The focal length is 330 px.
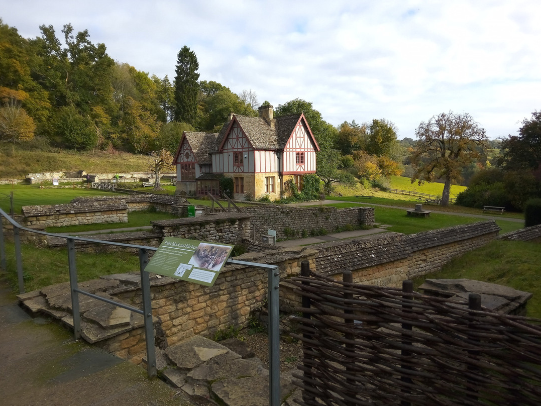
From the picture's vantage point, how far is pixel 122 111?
210ft

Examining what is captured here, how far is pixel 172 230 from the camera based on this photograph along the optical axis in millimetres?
13083

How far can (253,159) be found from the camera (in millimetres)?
31217

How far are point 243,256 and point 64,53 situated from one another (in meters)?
68.5

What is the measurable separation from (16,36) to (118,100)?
711 inches

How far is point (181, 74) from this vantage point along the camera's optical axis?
65797 millimetres

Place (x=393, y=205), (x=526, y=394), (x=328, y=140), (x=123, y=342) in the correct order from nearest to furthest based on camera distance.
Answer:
(x=526, y=394) → (x=123, y=342) → (x=393, y=205) → (x=328, y=140)

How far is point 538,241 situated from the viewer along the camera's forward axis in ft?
51.1

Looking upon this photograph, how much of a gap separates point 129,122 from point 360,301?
218 feet

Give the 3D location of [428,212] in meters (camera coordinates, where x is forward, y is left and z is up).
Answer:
(25.87, -12.44, -0.73)

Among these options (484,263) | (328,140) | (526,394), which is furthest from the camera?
(328,140)

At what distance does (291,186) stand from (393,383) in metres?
32.0

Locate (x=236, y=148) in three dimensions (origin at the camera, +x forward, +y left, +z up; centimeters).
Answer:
(3275, 336, 539)

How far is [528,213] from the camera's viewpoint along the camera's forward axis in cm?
1995

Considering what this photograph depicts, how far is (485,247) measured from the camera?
596 inches

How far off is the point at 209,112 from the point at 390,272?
62514 mm

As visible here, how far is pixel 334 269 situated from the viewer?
957 cm

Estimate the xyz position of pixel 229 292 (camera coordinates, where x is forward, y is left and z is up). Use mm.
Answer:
(7640, 959, -2076)

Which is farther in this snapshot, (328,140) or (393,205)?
(328,140)

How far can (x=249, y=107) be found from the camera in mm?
61433

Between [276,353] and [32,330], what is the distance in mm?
3875

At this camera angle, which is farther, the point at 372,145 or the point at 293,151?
the point at 372,145
